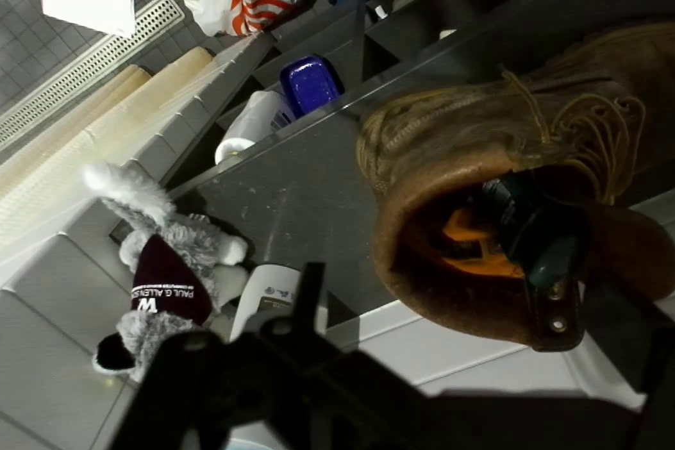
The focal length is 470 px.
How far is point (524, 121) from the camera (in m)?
0.233
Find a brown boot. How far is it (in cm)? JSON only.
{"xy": [661, 85], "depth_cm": 30.8}
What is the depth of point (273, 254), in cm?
46.0
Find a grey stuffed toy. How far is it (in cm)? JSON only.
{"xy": [211, 250], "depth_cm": 40.6}
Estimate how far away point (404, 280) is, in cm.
25.1
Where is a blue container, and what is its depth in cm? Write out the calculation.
Pixel: (308, 82)
Edge pixels: (285, 95), (330, 73)
Apparent size = sqrt((330 - 285)**2 + (95 - 73)**2) = 50 px
Physical size ~ 6.9 cm
Depth = focal length * physical size / apparent size = 470 * 6.9 / 50 = 64.9 cm
